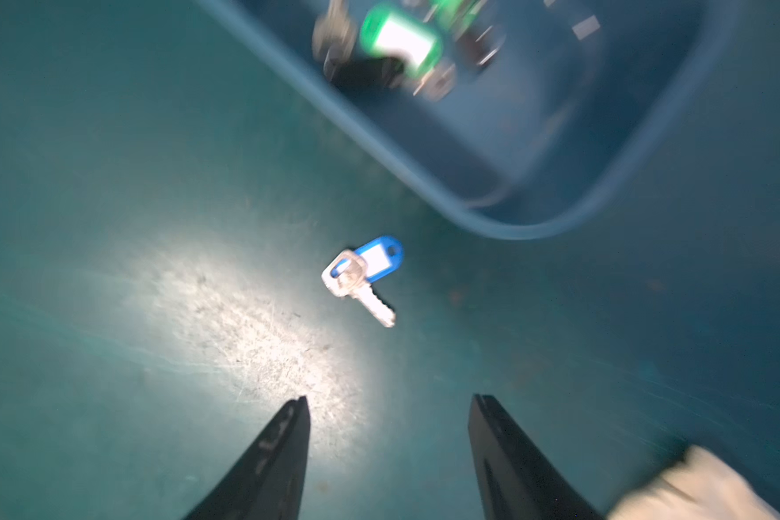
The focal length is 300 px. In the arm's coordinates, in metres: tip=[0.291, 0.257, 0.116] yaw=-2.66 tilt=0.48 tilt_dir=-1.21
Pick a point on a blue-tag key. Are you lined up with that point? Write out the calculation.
Blue-tag key: at (379, 252)
Where the gripper would land: (380, 340)
Error right in the picture ≈ -0.002 m
Error up in the picture ≈ 0.055 m
Picture right, in the arm's axes = (cos(yaw), sin(yaw)) = (cos(-2.66), sin(-2.66)) = (-0.886, -0.463)
Picture up, in the arm's axes = (-sin(yaw), cos(yaw)) = (0.463, -0.886)
Move = error right * picture right + error up * picture up = -0.002 * (-0.886, -0.463) + 0.055 * (0.463, -0.886) = (0.027, -0.048) m
Goal = tip + move = (0.291, 0.257) + (0.027, -0.048) = (0.318, 0.209) m
Length of the move = sqrt(0.027^2 + (-0.048)^2) = 0.055 m
Lined up (within 0.02 m)? 0.055 >= 0.02, so no
